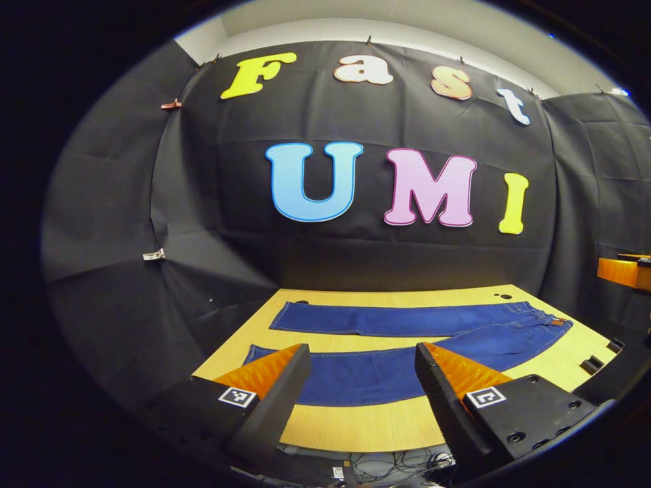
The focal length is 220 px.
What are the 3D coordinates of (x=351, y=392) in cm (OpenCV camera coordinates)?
(3.5, 32.5, 32.7)

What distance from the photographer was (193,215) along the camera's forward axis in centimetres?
79.7

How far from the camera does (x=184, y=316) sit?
70.0 cm

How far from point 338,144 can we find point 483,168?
22.43 inches

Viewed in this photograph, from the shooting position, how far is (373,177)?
712 mm

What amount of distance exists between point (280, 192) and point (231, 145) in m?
0.316

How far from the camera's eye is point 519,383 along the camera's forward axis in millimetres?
46

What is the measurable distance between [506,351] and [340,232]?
693mm

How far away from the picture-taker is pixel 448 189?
26.54 inches

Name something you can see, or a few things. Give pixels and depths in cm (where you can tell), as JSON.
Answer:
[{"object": "wooden table", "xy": [365, 423]}, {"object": "blue jeans", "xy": [401, 321], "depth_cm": 60.7}]

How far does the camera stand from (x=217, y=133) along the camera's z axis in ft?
2.328

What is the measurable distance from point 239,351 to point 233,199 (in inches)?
23.90

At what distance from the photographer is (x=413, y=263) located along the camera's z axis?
2.570 ft

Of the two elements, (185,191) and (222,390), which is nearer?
(222,390)

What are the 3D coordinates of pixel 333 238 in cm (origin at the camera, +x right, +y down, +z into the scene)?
(3.0, -2.1, 79.4)

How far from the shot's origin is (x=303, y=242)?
81.4 centimetres

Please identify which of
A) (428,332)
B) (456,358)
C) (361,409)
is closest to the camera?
(456,358)

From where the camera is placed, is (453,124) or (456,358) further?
(453,124)
